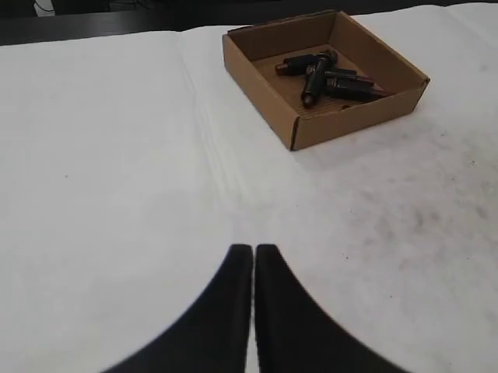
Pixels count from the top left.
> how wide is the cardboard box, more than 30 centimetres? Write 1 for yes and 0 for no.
0
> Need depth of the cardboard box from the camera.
around 43.4 centimetres
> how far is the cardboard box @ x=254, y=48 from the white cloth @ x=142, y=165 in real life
around 19.7 centimetres
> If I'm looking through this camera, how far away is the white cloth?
around 32.6 centimetres
